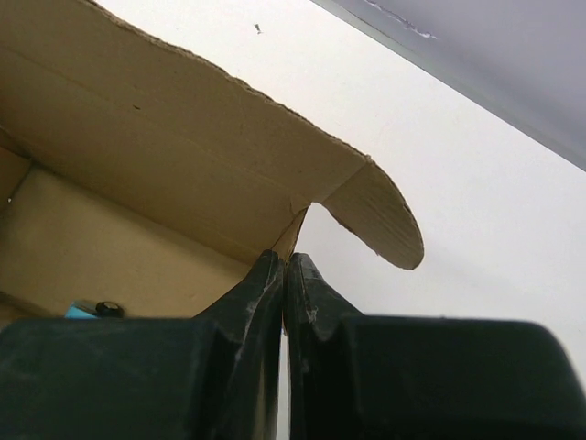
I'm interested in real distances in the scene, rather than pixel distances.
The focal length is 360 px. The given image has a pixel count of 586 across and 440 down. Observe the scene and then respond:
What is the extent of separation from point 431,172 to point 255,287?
298 millimetres

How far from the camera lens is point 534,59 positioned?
0.370 m

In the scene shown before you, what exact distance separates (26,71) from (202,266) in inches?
5.99

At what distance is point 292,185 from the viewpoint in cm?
13.0

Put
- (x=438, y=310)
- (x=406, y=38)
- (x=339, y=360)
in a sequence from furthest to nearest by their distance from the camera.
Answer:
1. (x=406, y=38)
2. (x=438, y=310)
3. (x=339, y=360)

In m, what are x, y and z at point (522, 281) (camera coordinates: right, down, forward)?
(0.226, 0.059, 0.345)

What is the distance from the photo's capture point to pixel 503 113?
0.419m

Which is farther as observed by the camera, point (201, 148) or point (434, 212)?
point (434, 212)

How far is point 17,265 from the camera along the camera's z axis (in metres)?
0.229

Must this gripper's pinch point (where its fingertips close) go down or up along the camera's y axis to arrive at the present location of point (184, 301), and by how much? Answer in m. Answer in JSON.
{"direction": "down", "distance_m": 0.037}

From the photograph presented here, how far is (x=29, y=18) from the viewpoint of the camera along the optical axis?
107 mm

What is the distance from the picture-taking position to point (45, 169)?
0.238 m

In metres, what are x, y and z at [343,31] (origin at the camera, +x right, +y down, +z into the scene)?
(0.057, -0.198, 0.371)

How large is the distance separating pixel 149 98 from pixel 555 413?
0.413 feet

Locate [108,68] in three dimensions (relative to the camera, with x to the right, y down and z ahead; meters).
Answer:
(-0.058, -0.049, 0.113)

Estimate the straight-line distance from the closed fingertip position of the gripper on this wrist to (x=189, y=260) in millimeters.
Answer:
122

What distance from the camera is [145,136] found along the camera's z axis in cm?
14.3

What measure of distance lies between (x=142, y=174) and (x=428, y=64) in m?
0.354

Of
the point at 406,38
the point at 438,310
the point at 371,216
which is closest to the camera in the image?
the point at 371,216

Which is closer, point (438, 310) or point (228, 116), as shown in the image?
point (228, 116)

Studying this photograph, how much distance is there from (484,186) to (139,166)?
33.4cm

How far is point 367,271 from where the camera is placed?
304mm

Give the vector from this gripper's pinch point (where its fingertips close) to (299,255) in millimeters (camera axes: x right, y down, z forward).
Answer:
(6, -6, -13)

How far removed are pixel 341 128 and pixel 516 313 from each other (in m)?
0.239

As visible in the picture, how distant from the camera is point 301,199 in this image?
136 mm

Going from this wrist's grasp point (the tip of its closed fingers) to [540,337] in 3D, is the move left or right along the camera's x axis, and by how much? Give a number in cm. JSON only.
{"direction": "right", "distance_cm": 2.6}

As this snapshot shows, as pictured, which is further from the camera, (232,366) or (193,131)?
(193,131)
